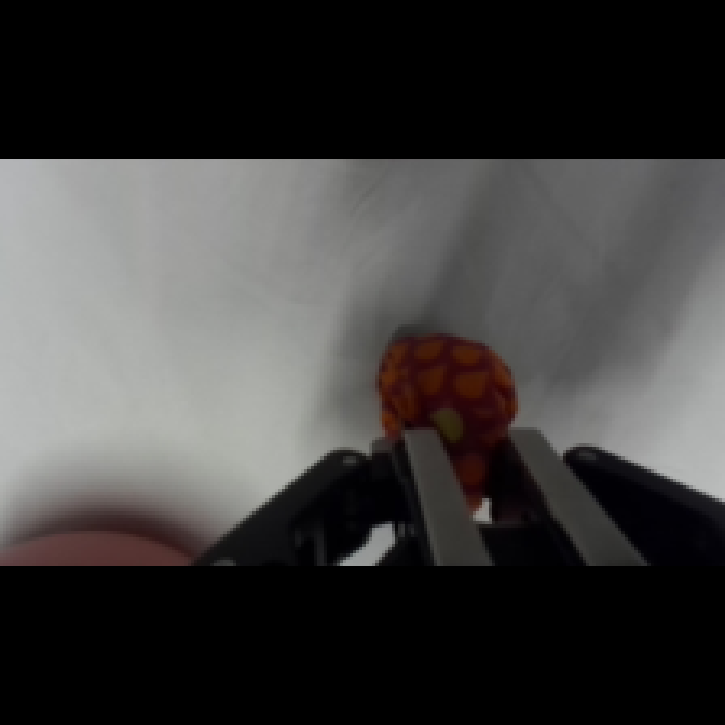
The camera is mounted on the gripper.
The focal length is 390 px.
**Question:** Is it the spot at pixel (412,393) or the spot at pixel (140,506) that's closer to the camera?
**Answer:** the spot at pixel (412,393)

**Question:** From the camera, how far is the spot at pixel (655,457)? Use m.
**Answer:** 0.175 m

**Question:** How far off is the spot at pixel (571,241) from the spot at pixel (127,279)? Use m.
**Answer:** 0.180 m

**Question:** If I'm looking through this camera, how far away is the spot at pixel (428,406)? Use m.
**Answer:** 0.125 m

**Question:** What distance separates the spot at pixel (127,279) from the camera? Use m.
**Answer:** 0.163 m

